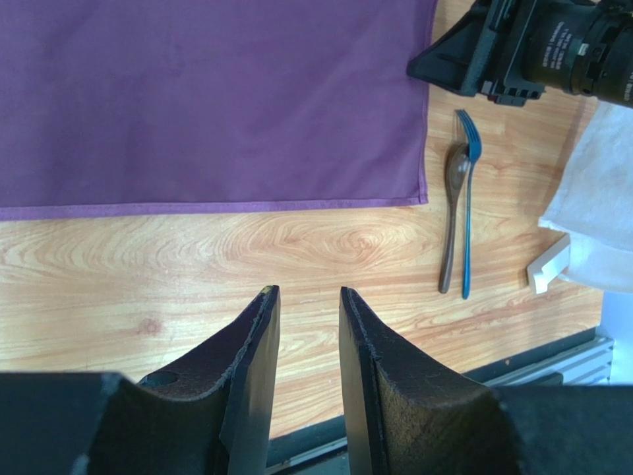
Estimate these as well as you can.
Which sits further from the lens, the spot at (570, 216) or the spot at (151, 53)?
That's the spot at (570, 216).
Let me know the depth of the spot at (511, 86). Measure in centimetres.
The camera is 34.0 cm from the spot at (511, 86).
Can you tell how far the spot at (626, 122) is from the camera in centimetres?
Looks like 55.1 cm.
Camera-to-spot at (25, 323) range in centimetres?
25.1 cm.
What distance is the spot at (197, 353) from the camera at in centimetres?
Somewhere near 8.7 cm.
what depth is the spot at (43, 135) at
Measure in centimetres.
Around 24.7 cm.
